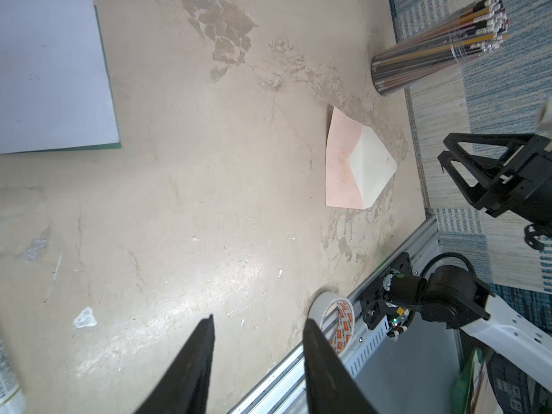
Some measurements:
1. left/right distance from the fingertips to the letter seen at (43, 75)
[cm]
17.3 left
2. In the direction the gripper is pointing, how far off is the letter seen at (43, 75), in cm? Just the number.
15.4
